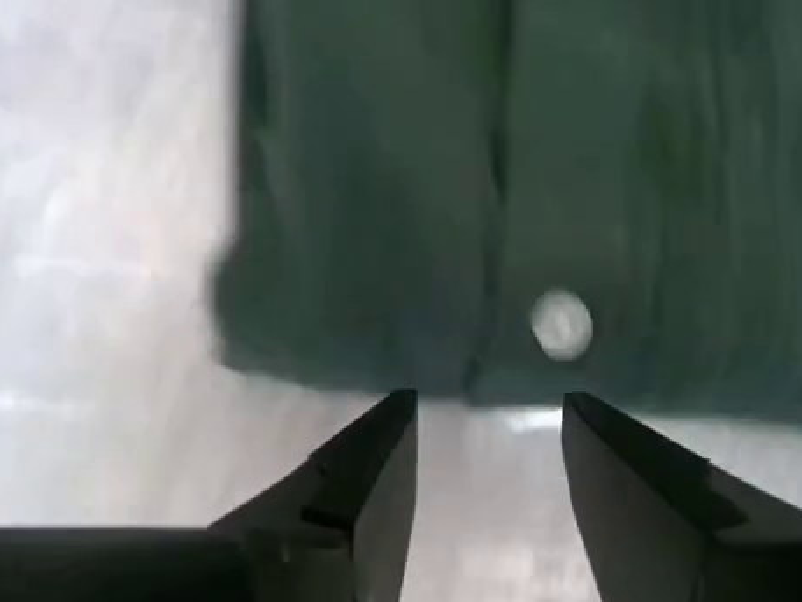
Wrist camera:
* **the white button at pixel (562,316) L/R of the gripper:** Right.
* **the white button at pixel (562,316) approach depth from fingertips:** 47 mm.
